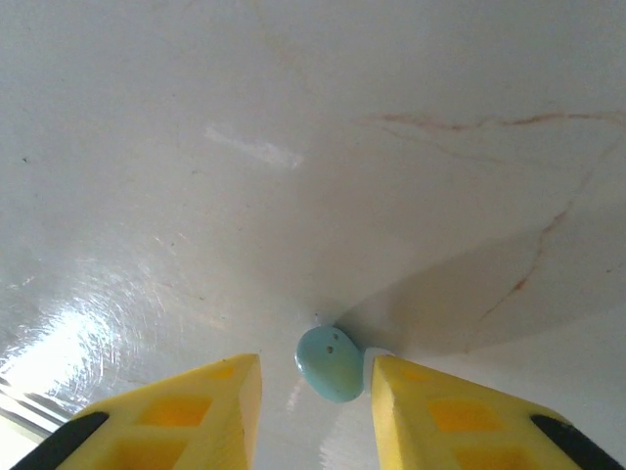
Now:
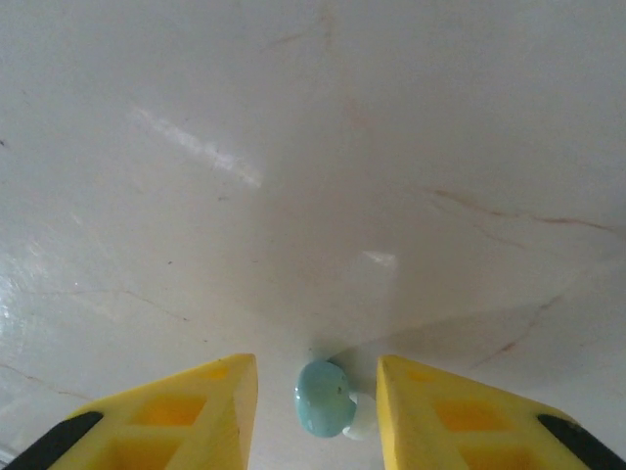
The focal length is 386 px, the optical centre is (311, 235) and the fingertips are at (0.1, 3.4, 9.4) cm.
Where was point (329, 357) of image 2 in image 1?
[334, 319]
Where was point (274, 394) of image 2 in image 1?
[284, 365]
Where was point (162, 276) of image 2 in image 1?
[171, 259]
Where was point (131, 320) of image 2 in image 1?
[159, 305]
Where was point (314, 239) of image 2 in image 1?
[285, 197]
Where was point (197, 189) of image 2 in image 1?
[173, 167]
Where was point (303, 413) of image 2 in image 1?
[310, 381]
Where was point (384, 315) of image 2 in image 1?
[376, 266]
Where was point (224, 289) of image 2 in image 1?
[223, 263]
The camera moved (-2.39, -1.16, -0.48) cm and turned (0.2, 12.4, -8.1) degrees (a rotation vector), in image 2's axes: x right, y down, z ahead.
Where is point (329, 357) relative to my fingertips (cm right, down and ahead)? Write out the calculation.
Same point in image 1: (334, 319)
Lens distortion: small
With the camera's turn undone = (334, 319) rotated by (-0.2, -12.4, 8.1) degrees = (238, 318)
Disparity in x = 238 - 329 = -91 px
Pixels from centre = 238 - 311 = -73 px
Depth = (focal length × move right - pixels from centre × move ahead) / disparity = (386 × (-2.39) - (-73) × (-0.48)) / (-91) = (-922.54 - 35.04) / (-91) = -957.58 / (-91) = 10.5 cm
Right of the camera = (x - centre x) × depth / focal length = (329 - 311) × 10.5 / 386 = 0.5 cm
Down from the camera = (y - centre y) × depth / focal length = (357 - 235) × 10.5 / 386 = 3.3 cm
From the fingertips = (right, down, depth) - fingertips = (0.5, 3.3, 10.5) - (0.1, 3.4, 9.4) = (0.4, -0.1, 1.1) cm
If I closed now, would that point be between the fingertips? maybe
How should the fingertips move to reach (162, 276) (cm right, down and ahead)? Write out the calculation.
Same point in image 1: (171, 259)
Lens distortion: small
With the camera's turn undone = (171, 259) rotated by (-0.2, -12.4, 8.1) degrees = (64, 235)
Disparity in x = 64 - 162 = -98 px
Pixels from centre = 64 - 311 = -247 px
Depth = (focal length × move right - pixels from centre × move ahead) / disparity = (386 × (-2.39) - (-247) × (-0.48)) / (-98) = (-922.54 - 118.56) / (-98) = -1041.1 / (-98) = 10.6 cm
Right of the camera = (x - centre x) × depth / focal length = (162 - 311) × 10.6 / 386 = -4.1 cm
Down from the camera = (y - centre y) × depth / focal length = (276 - 235) × 10.6 / 386 = 1.1 cm
From the fingertips = (right, down, depth) - fingertips = (-4.1, 1.1, 10.6) - (0.1, 3.4, 9.4) = (-4.2, -2.3, 1.2) cm
If I closed now, would that point be between the fingertips? no
